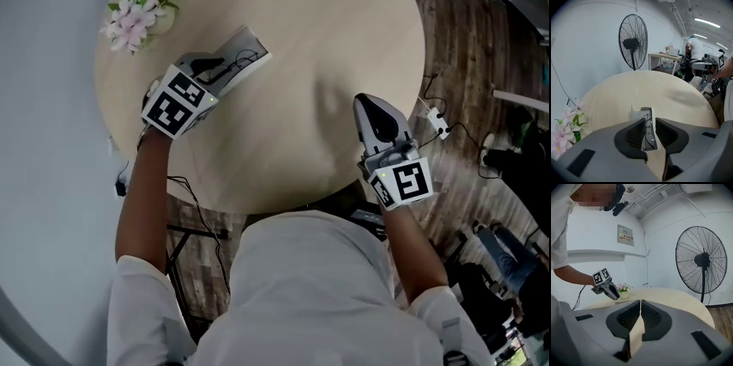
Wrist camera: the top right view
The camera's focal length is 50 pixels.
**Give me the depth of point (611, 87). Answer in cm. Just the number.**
40.2

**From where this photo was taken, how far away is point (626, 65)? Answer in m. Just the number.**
1.310

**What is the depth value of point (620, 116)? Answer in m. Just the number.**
0.221

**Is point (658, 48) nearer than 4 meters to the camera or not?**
yes

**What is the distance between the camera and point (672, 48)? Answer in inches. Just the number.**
49.8

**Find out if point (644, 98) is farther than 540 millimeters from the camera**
no

